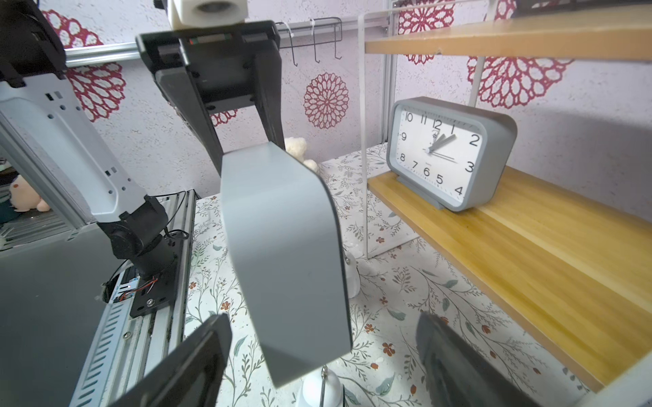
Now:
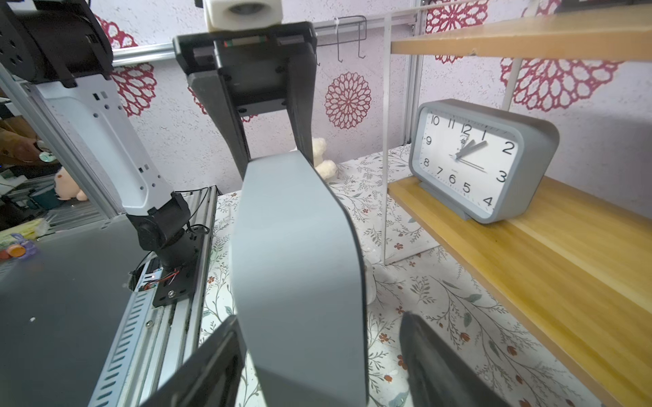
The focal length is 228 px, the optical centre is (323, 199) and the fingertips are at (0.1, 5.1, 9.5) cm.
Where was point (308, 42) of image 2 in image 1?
[272, 40]
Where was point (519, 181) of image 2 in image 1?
[485, 171]
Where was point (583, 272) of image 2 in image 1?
[542, 250]
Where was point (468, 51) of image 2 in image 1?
[434, 50]
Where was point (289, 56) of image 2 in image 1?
[255, 53]
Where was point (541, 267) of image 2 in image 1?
[506, 247]
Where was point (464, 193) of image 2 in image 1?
[438, 185]
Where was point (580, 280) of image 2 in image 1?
[540, 257]
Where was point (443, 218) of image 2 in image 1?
[420, 209]
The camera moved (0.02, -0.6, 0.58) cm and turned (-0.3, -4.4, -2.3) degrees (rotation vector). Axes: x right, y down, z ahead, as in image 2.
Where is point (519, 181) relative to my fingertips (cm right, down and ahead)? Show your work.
Match in image 1: (485, 171)
Lens distortion: small
With the camera's turn undone = (485, 171) rotated by (0.3, 4.4, 2.3) degrees = (514, 175)
Parallax in y = 175 − 181 = -6 px, too small to triangulate
Estimated depth ≈ 21.3 cm
Right of the camera ≈ 18.4 cm
Down from the camera ≈ -1.5 cm
Offset = (right, down, depth) − fingertips = (18.4, -1.5, 21.3) − (0.1, 5.1, 9.5) = (18.3, -6.6, 11.8) cm
Between the fingers? no
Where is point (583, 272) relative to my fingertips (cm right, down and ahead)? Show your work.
Match in image 1: (542, 250)
Lens distortion: small
With the camera's turn undone = (542, 250) rotated by (0.3, 4.4, 2.3) degrees = (576, 263)
Parallax in y = 263 − 272 = -9 px, too small to triangulate
Estimated depth ≈ 19.9 cm
Right of the camera ≈ 22.8 cm
Down from the camera ≈ 6.0 cm
Offset = (right, down, depth) − fingertips = (22.8, 6.0, 19.9) − (0.1, 5.1, 9.5) = (22.7, 0.9, 10.4) cm
Between the fingers? no
